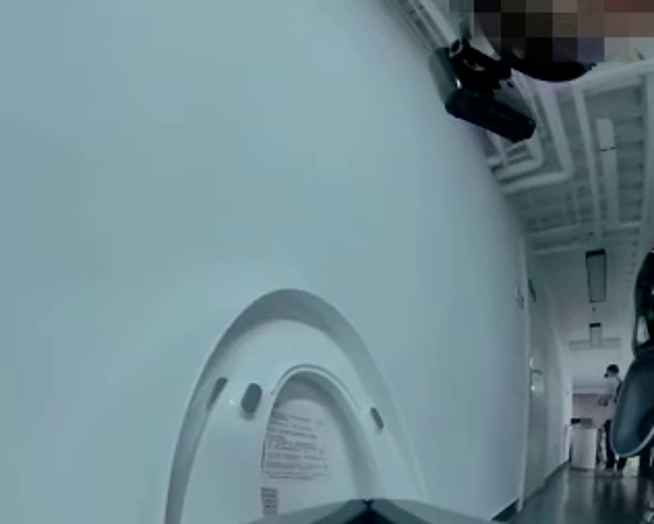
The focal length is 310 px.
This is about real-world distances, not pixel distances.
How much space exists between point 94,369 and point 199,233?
0.233m

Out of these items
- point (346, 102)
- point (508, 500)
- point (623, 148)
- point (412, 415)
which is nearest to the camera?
point (412, 415)

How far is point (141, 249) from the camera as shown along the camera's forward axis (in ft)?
1.270

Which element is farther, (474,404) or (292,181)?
(474,404)

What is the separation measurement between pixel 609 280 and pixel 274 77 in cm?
396.6

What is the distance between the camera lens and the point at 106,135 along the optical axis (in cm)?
39.0

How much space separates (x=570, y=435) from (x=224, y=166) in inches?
225.89

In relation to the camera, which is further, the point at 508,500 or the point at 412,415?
the point at 508,500

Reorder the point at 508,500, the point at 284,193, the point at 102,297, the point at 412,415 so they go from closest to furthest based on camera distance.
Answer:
1. the point at 102,297
2. the point at 284,193
3. the point at 412,415
4. the point at 508,500

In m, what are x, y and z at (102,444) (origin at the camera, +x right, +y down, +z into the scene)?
(-0.264, 0.191, 0.277)

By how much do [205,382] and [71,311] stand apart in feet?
0.599

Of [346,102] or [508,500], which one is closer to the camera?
[346,102]

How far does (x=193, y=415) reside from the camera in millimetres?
257

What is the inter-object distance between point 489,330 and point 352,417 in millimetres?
1179

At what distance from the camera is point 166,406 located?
1.127ft

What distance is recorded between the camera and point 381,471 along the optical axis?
382 mm

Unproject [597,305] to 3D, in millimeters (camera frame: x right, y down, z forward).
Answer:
(3584, 396, 3295)

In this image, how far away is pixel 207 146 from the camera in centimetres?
50.3

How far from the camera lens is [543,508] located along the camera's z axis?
154.7cm

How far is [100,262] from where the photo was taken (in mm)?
345

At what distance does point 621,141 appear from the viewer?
1550 mm

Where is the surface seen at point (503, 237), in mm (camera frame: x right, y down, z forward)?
(1169, -208, 1933)

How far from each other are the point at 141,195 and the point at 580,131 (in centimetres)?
234.7
